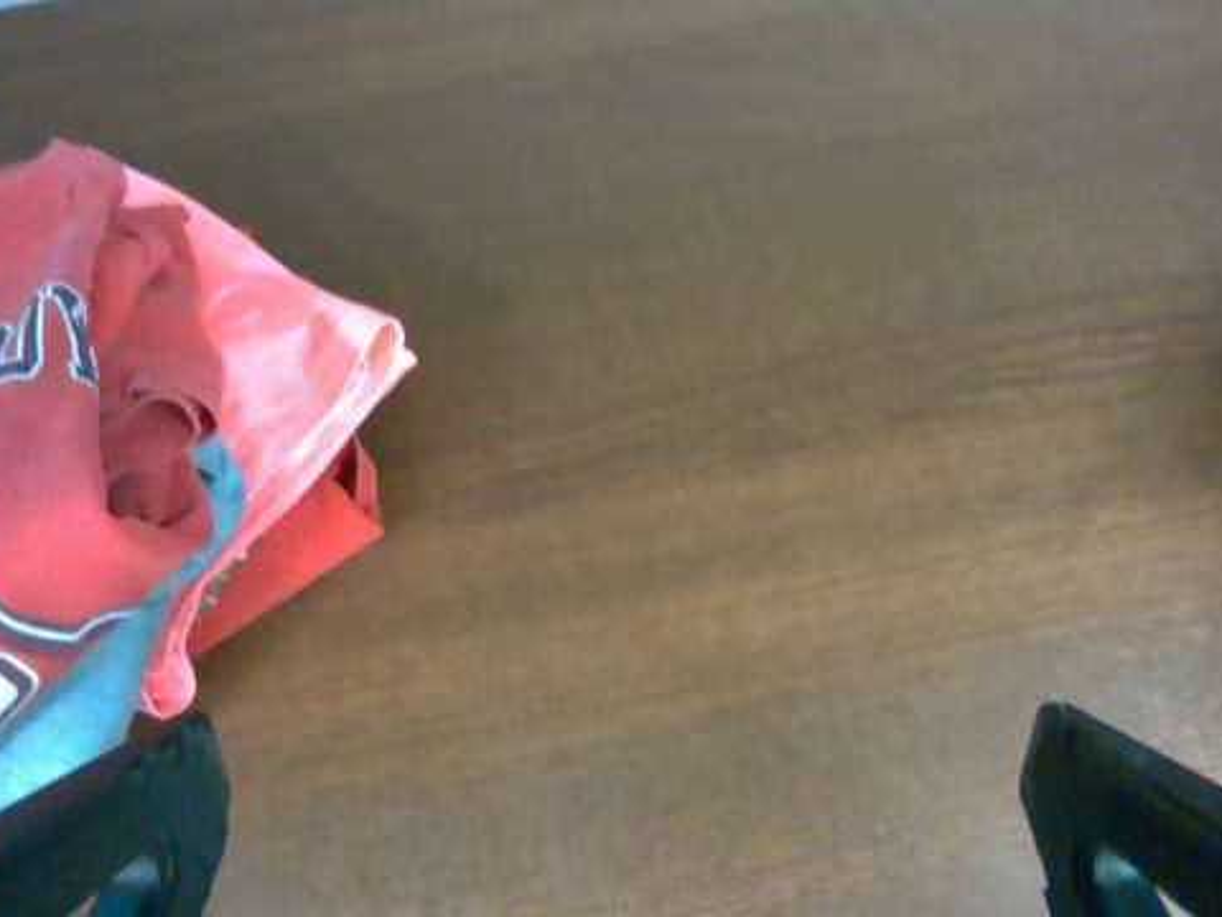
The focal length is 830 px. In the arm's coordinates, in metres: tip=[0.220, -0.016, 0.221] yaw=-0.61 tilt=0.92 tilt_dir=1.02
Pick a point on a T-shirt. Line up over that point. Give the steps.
T-shirt: at (21, 365)
Going straight down, the gripper lands at: (677, 830)
Offset right in the picture: about -0.185 m
Offset up in the picture: about 0.117 m
Picture right, in the arm's axes = (cos(yaw), sin(yaw)) = (cos(-0.61), sin(-0.61)) = (0.820, -0.573)
Picture up, in the arm's axes = (-sin(yaw), cos(yaw)) = (0.573, 0.820)
Move = offset right * picture right + offset up * picture up = -0.185 * (0.820, -0.573) + 0.117 * (0.573, 0.820) = (-0.085, 0.202) m
Target = tip + move = (0.220, -0.016) + (-0.085, 0.202) = (0.135, 0.186) m
Length of the move = sqrt((-0.085)^2 + 0.202^2) = 0.219 m
Lined up before the move (within 0.02 m)? 0.219 >= 0.02, so no
